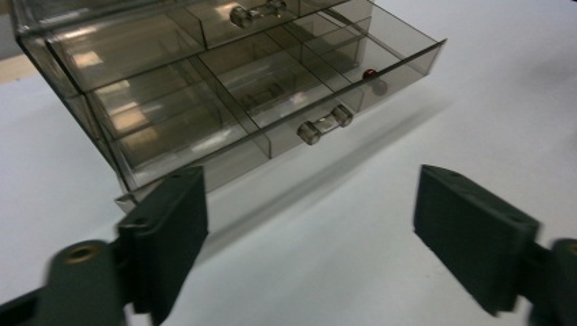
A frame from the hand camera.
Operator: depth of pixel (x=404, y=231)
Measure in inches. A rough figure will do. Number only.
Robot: 7
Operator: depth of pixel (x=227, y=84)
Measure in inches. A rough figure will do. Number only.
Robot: 9
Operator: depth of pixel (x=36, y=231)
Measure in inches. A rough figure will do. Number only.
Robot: 7
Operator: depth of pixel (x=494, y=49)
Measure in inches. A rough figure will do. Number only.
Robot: 13
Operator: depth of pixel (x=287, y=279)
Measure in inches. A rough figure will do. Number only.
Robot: 7
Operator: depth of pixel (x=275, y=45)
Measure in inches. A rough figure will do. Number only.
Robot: 9
